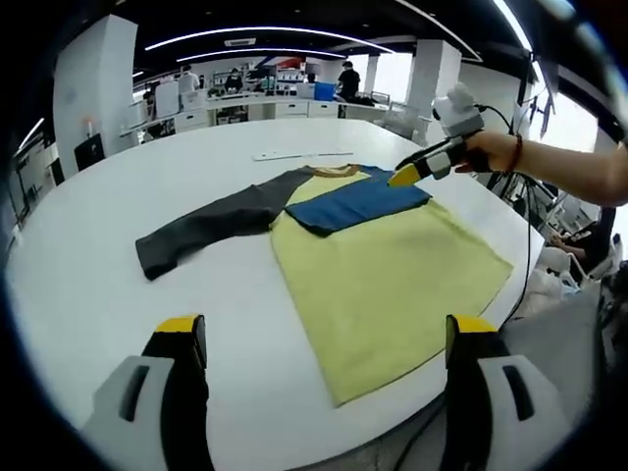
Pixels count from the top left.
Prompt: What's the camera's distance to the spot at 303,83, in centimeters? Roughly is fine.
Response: Somewhere near 242 cm.

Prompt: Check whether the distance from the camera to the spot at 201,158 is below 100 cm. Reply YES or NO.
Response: YES

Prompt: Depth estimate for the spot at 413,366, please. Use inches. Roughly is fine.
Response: Approximately 6 in.

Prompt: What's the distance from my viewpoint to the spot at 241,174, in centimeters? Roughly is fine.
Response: Somewhere near 43 cm.

